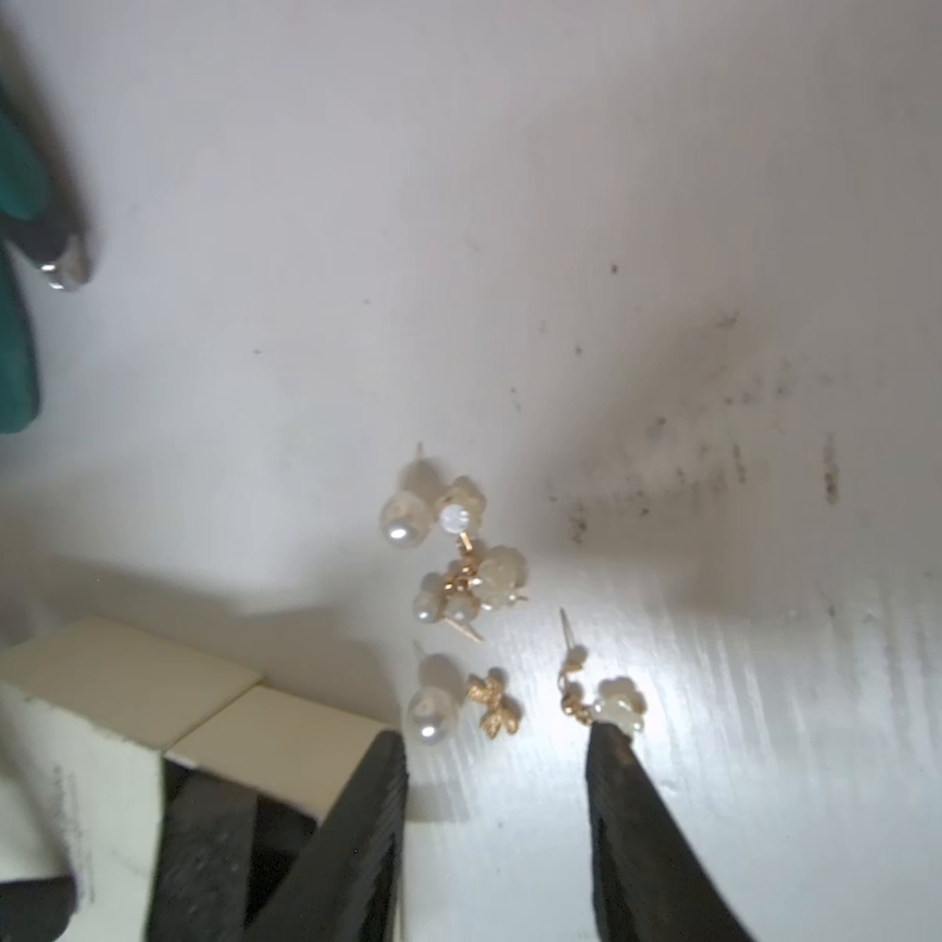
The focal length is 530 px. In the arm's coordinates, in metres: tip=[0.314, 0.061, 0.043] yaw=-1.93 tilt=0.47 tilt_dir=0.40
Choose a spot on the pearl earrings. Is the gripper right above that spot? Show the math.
Pearl earrings: at (476, 579)
Where the gripper would land: (530, 672)
Gap right in the image ≈ -0.012 m
Gap up in the image ≈ 0.021 m
Image right, in the arm's axes = (cos(yaw), sin(yaw)) = (cos(-1.93), sin(-1.93)) = (-0.352, -0.936)
Image up, in the arm's axes = (-sin(yaw), cos(yaw)) = (0.936, -0.352)
Move = gap right × image right + gap up × image up = -0.012 × (-0.352, -0.936) + 0.021 × (0.936, -0.352) = (0.024, 0.004) m
New position = tip + move = (0.314, 0.061) + (0.024, 0.004) = (0.338, 0.065) m
Length of the move = √(0.024² + 0.004²) = 0.024 m
Lined up (within 0.02 m)? 0.024 ≥ 0.02, so no
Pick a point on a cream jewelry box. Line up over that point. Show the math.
Cream jewelry box: at (115, 677)
Where the gripper would land: (530, 672)
Gap right in the image ≈ -0.121 m
Gap up in the image ≈ -0.017 m
Image right, in the arm's axes = (cos(yaw), sin(yaw)) = (cos(-1.93), sin(-1.93)) = (-0.352, -0.936)
Image up, in the arm's axes = (-sin(yaw), cos(yaw)) = (0.936, -0.352)
Move = gap right × image right + gap up × image up = -0.121 × (-0.352, -0.936) + (-0.017) × (0.936, -0.352) = (0.027, 0.119) m
New position = tip + move = (0.314, 0.061) + (0.027, 0.119) = (0.341, 0.180) m
Length of the move = √(0.027² + 0.119²) = 0.122 m
Lined up before the move (within 0.02 m)? 0.122 ≥ 0.02, so no
